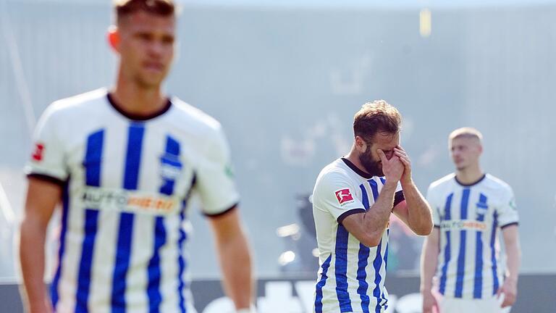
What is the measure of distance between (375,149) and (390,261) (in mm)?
17119

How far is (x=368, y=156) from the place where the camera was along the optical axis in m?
10.4

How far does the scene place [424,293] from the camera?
14.7 meters

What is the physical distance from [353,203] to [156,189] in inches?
143

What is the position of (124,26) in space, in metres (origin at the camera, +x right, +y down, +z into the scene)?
(-0.52, -0.44, 6.49)

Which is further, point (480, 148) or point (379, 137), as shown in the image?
point (480, 148)

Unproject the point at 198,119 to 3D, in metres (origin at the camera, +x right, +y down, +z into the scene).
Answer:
(-0.28, -0.13, 6.71)

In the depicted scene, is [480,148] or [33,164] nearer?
[33,164]

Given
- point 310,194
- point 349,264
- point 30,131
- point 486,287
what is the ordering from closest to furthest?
point 349,264 → point 486,287 → point 310,194 → point 30,131

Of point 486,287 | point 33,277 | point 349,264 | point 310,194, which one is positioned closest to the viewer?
point 33,277

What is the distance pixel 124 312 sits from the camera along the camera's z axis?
6496 millimetres

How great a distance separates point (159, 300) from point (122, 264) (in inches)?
7.4

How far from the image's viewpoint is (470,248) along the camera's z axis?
15.2m

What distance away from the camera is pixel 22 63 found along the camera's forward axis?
43.2 m

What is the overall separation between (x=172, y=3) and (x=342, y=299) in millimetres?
3776

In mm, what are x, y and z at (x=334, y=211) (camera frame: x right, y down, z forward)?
(298, 294, 10141)

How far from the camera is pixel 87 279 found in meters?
6.49

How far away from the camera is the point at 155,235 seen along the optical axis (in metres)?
6.55

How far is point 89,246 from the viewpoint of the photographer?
6.46 meters

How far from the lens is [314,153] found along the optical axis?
4206cm

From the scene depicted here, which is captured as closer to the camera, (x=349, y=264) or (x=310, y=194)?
(x=349, y=264)

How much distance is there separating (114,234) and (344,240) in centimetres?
385

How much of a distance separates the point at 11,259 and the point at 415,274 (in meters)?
16.7
